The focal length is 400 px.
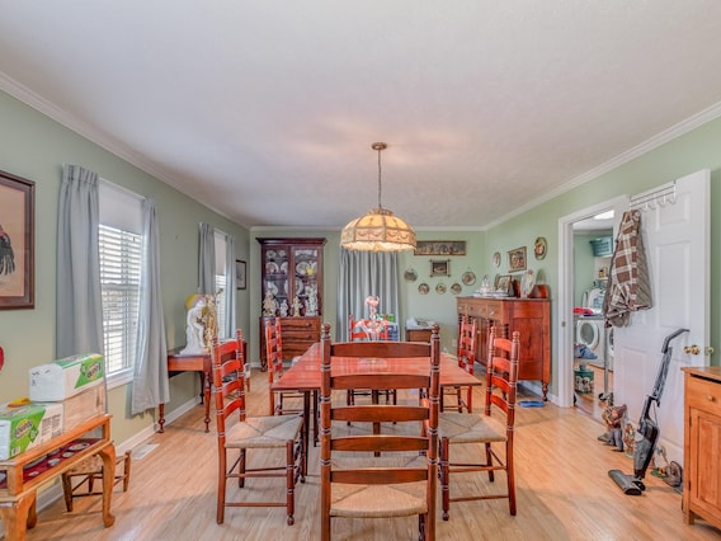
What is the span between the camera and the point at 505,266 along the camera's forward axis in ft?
19.7

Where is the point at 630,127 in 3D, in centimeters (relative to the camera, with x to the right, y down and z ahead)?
(185, -98, 263)

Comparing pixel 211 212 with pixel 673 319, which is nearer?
pixel 673 319

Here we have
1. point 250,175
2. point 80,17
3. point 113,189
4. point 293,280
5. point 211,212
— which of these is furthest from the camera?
point 293,280

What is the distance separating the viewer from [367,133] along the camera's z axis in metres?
2.78

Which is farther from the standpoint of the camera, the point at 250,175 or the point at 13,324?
the point at 250,175

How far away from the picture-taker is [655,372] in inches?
109

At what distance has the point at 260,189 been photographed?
4.42 metres

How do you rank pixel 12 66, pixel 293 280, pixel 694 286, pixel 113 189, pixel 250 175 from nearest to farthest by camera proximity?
pixel 12 66 → pixel 694 286 → pixel 113 189 → pixel 250 175 → pixel 293 280

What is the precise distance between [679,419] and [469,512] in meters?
1.55

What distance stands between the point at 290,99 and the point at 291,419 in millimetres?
1943

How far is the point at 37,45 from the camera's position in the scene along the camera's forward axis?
6.07 feet

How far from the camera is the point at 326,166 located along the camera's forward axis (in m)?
3.54

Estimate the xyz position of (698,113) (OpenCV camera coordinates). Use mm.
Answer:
(2131, -987, 2402)

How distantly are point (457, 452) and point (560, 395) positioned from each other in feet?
5.93

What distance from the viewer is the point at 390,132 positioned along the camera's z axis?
2.76 m

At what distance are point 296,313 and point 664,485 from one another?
5307 millimetres

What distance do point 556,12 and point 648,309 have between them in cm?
231

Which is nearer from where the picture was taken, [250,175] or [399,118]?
[399,118]

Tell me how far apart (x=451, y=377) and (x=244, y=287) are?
15.7 feet

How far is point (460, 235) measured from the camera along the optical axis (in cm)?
704

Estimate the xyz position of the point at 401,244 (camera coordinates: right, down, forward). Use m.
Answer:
(0.32, -0.20, 3.03)

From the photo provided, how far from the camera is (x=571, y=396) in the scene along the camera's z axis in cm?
425
